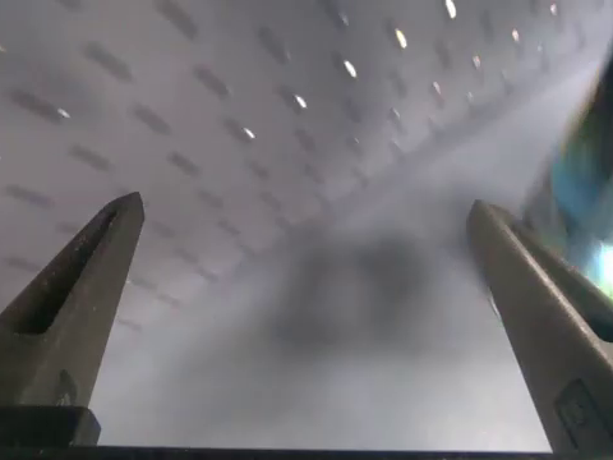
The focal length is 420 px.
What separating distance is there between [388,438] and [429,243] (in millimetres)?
101

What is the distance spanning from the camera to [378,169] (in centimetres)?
23.6

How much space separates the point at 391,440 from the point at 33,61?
0.195 meters

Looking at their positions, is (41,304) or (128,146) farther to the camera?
(128,146)

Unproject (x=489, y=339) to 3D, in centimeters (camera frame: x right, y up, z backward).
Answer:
(8.6, -5.1, -20.5)

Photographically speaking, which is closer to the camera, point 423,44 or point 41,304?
point 41,304

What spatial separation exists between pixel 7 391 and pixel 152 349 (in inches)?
6.95

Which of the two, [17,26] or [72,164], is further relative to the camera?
[72,164]

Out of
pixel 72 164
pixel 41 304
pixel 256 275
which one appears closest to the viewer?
pixel 41 304

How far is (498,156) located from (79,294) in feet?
0.783

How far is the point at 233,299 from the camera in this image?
23.8 centimetres

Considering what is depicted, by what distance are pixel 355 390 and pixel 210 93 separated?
0.483 ft

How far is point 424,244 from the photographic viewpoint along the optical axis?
235mm

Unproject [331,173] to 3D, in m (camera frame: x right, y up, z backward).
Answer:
(0.013, 0.029, -0.217)

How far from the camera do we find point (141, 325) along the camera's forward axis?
0.731 ft

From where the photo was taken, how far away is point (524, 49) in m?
0.234

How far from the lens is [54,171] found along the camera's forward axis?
136 mm

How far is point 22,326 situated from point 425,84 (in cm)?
19.4

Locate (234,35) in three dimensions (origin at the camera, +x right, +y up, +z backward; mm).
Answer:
(-23, 64, -138)

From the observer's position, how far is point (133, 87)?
0.431 feet

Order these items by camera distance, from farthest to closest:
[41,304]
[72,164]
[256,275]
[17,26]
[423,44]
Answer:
[256,275], [423,44], [72,164], [17,26], [41,304]

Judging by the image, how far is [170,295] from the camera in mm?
218

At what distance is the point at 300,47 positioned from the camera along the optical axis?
0.155 meters
